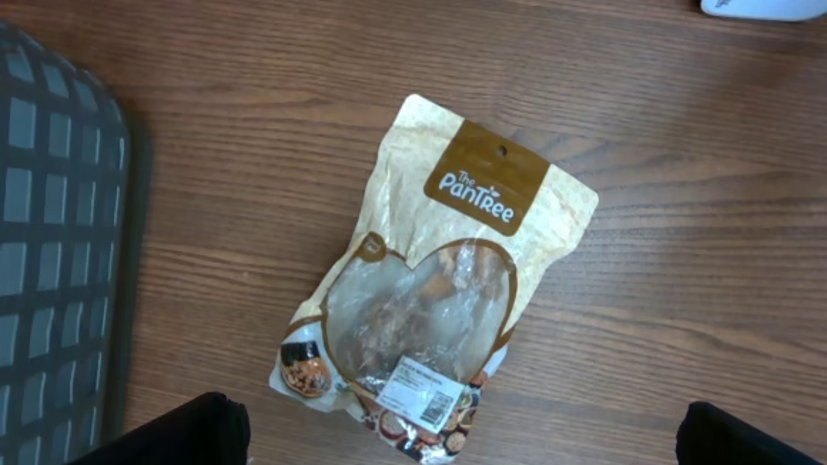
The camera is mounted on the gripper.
**How far into the scene is the white barcode label located at x=419, y=394, counting from the camera, in mm? Number only.**
308

**Measure the width of the white barcode label located at x=419, y=394 from the image. Measure in mm. Number only.**
48

**Can you estimate how long the packet located at x=476, y=213 is, in mm? Number only.**
219

**Check whether the width of the packet located at x=476, y=213 is under 300 millimetres. (Y/N)**
Y

